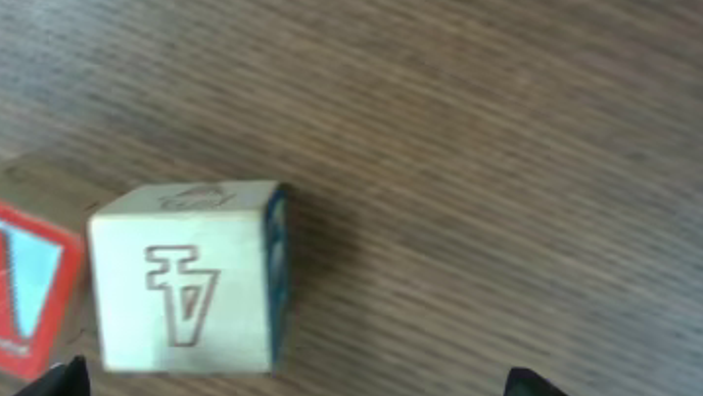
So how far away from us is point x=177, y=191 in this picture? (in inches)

4.9 in.

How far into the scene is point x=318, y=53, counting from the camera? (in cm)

12.9 cm.

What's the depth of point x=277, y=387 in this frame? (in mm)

145 mm.

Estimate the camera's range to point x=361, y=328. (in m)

0.142 m.

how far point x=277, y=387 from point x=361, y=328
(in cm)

2.4 cm.

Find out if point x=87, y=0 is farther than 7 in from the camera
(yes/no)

No.

